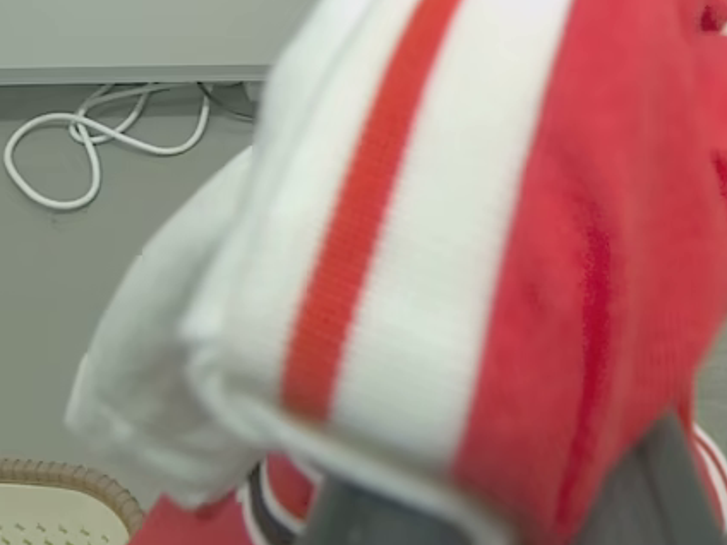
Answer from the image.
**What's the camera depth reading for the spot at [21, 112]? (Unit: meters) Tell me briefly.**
Estimated at 0.964 m.

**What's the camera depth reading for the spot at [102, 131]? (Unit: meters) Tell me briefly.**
Estimated at 0.929 m.

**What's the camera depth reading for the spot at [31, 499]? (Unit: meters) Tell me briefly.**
Estimated at 0.500 m.

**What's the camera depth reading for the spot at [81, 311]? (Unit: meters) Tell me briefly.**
Estimated at 0.772 m.

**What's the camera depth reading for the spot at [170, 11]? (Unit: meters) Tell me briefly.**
Estimated at 0.828 m.

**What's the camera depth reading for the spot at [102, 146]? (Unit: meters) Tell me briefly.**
Estimated at 0.919 m.

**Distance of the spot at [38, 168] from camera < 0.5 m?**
no

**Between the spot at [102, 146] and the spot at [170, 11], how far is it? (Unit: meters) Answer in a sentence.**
I'd say 0.172 m.

